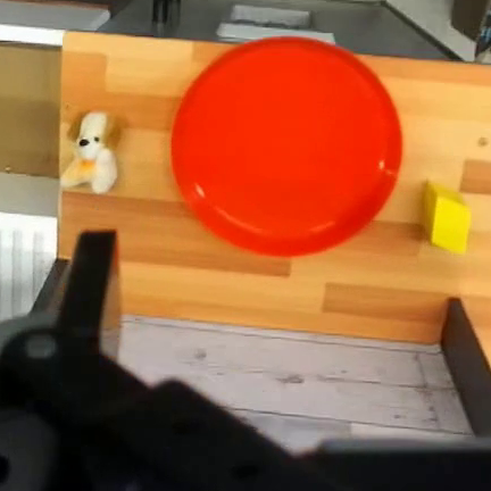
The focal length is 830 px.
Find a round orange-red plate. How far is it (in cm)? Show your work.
Position in the image: (286, 148)
Edge pixels: (169, 147), (402, 147)
Size in the image = 402 - 169 = 233 px
Actual size ~ 18.4 cm
Distance from the camera = focal length * actual size / size in the image = 830 * 18.4 / 233 = 65.5 cm
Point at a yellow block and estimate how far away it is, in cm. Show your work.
Position in the image: (447, 217)
Edge pixels: (444, 249), (448, 188)
Size in the image = sqrt((448 - 444)**2 + (249 - 188)**2) = 61 px
Actual size ~ 4.7 cm
Distance from the camera = focal length * actual size / size in the image = 830 * 4.7 / 61 = 64.0 cm
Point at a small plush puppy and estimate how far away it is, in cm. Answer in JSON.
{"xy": [92, 154], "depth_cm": 63.7}
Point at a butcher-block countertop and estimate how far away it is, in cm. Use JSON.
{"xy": [185, 279], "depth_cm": 73.0}
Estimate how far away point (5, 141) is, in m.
0.80
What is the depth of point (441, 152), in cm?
66.5
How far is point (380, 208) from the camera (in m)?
0.66
